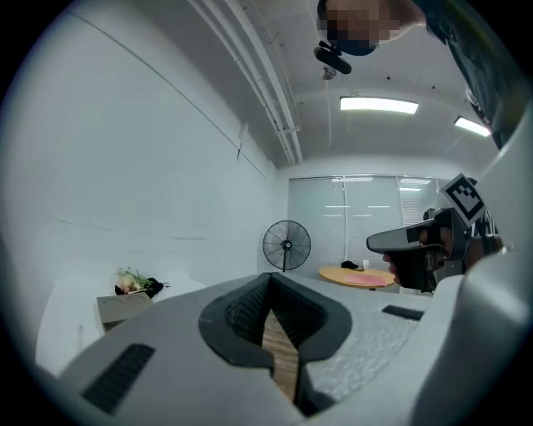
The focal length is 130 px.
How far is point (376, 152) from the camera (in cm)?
201.8
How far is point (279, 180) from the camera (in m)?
2.687
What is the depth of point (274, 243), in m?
2.047
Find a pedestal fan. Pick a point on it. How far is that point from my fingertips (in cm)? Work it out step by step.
Where the fingertips would meet: pixel (276, 269), depth ≈ 11.0 cm
Pedestal fan: pixel (286, 241), depth ≈ 198.7 cm
Forward = object depth - fingertip depth = 198.7 - 11.0 = 187.7 cm
Right of the fingertips ≈ 28.5 cm
Down from the fingertips ≈ 42.4 cm
Distance = √(forward² + right² + down²) = √(187.7² + 28.5² + 42.4²) = 194.5 cm
